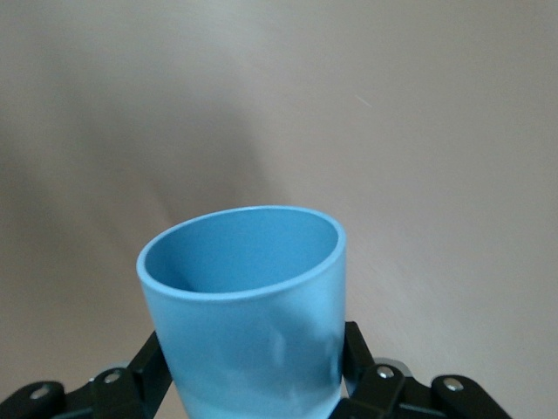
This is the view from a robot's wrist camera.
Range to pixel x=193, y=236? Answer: 151 millimetres.
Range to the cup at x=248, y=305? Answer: 93 millimetres.
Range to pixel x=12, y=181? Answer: 312 millimetres.
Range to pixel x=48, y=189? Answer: 313 millimetres.
